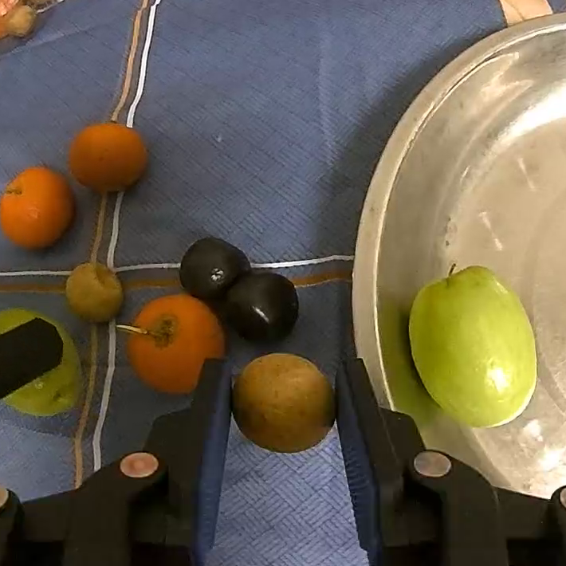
Is the claim 'the green fruit @ 472,342 is not on the right side of the photo' correct?
[A] no
[B] yes
=> A
To push the green fruit @ 472,342 toward the dark round fruit @ 215,263, should I put my hand on the left or right side of the green fruit @ 472,342, as seen from the camera?
[A] right
[B] left
=> A
